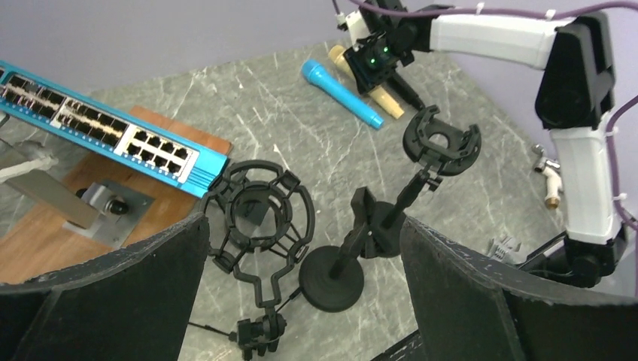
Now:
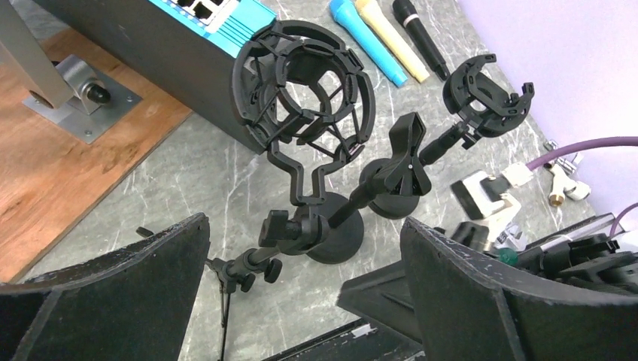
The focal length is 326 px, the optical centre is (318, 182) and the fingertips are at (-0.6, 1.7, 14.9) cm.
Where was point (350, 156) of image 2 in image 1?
[297, 259]
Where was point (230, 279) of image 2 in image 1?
[246, 349]
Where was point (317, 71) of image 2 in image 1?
[262, 197]
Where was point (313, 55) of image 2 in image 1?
[254, 190]
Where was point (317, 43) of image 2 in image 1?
[255, 181]
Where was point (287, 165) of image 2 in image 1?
[248, 280]
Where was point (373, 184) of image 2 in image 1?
[344, 251]
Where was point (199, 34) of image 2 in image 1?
[174, 185]
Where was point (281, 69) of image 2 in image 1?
[230, 214]
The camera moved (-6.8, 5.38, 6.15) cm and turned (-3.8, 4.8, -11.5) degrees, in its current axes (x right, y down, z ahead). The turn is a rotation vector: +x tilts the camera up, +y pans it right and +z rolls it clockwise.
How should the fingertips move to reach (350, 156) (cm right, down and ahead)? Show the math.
Match in image 1: (297, 259)
Lens distortion: small
Corrected for the turn = (297, 259) rotated by (3.8, -4.8, 11.5) degrees = (257, 229)
Parallax in x = 257 − 350 = -93 px
Pixels from centre = 257 − 318 = -61 px
Depth = (focal length × move right − pixels from centre × move ahead) / parallax = (326 × (-6.8) − (-61) × 6.15) / (-93) = (-2216.8 − (-375.15)) / (-93) = -1841.65 / (-93) = 19.8 cm
Right of the camera = (x − centre x) × depth / focal length = (350 − 318) × 19.8 / 326 = 1.9 cm
Down from the camera = (y − centre y) × depth / focal length = (156 − 182) × 19.8 / 326 = -1.6 cm
From the fingertips = (right, down, depth) − fingertips = (1.9, -1.6, 19.8) − (-0.6, 1.7, 14.9) = (2.5, -3.3, 4.9) cm
Between the fingers? no
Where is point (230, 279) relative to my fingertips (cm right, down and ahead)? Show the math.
Match in image 1: (246, 349)
Lens distortion: small
Corrected for the turn = (246, 349) rotated by (3.8, -4.8, 11.5) degrees = (190, 307)
Parallax in x = 190 − 230 = -40 px
Pixels from centre = 190 − 318 = -128 px
Depth = (focal length × move right − pixels from centre × move ahead) / parallax = (326 × (-6.8) − (-128) × 6.15) / (-40) = (-2216.8 − (-787.2)) / (-40) = -1429.6 / (-40) = 35.7 cm
Right of the camera = (x − centre x) × depth / focal length = (230 − 318) × 35.7 / 326 = -9.6 cm
Down from the camera = (y − centre y) × depth / focal length = (279 − 182) × 35.7 / 326 = 10.6 cm
From the fingertips = (right, down, depth) − fingertips = (-9.6, 10.6, 35.7) − (-0.6, 1.7, 14.9) = (-9.0, 8.9, 20.8) cm
Between the fingers? no
